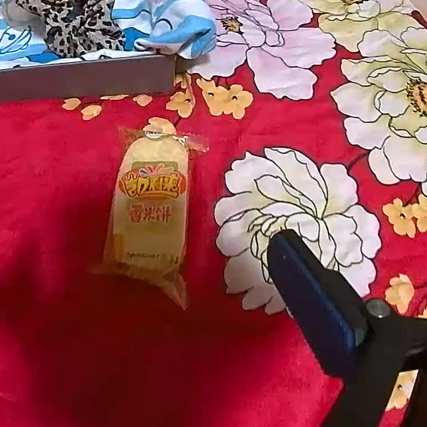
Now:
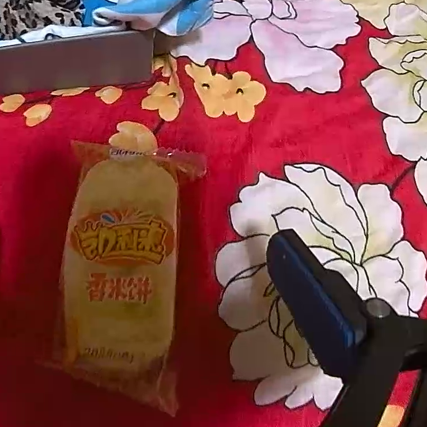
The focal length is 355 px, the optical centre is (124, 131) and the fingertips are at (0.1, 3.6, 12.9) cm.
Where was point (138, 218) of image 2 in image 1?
[163, 170]
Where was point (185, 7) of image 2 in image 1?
[196, 39]
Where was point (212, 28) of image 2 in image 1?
[217, 53]
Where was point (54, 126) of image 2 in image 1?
[103, 120]
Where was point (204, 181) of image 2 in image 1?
[207, 155]
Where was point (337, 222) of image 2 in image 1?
[303, 188]
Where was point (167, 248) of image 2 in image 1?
[181, 189]
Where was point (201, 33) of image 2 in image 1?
[209, 56]
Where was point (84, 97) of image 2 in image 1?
[124, 101]
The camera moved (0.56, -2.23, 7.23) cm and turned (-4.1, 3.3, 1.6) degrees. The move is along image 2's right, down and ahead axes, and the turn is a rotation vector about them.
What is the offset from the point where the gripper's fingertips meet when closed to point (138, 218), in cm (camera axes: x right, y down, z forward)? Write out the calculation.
In image 1: (163, 170)
Lens distortion: small
With the camera's turn undone = (163, 170) rotated by (4.1, -3.3, -1.6) degrees = (143, 144)
Parallax in y = 144 - 218 = -74 px
Pixels from centre = 144 - 131 = 13 px
Depth = (focal length × move down - pixels from centre × move ahead) / parallax = (355 × (-2.23) - 13 × 7.23) / (-74) = (-791.65 - 93.99) / (-74) = -885.64 / (-74) = 12.0 cm
Right of the camera = (x - centre x) × depth / focal length = (138 - 124) × 12.0 / 355 = 0.5 cm
Down from the camera = (y - centre y) × depth / focal length = (218 - 131) × 12.0 / 355 = 2.9 cm
From the fingertips = (right, down, depth) - fingertips = (0.5, 2.9, 12.0) - (0.1, 3.6, 12.9) = (0.4, -0.7, -0.9) cm
Would closing now pinch that exact spot? yes
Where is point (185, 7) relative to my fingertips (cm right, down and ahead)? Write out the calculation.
In image 1: (196, 39)
Lens distortion: too large to triangulate
Depth by eye ≈ 14.4 cm
Right of the camera ≈ 2.7 cm
Down from the camera ≈ -5.4 cm
From the fingertips = (right, down, depth) - fingertips = (2.7, -5.4, 14.4) - (0.1, 3.6, 12.9) = (2.6, -9.0, 1.5) cm
Would closing now pinch that exact spot? no
